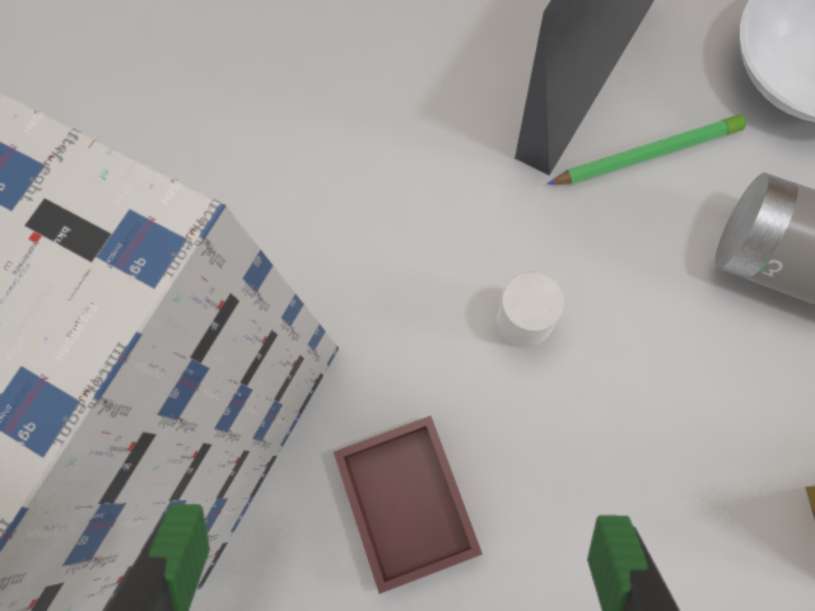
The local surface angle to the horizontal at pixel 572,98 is 79°.
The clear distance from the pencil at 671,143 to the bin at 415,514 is 16 centimeters.
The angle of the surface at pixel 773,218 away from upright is 74°.
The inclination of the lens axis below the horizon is 74°.
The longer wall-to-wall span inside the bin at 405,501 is 7 centimeters.
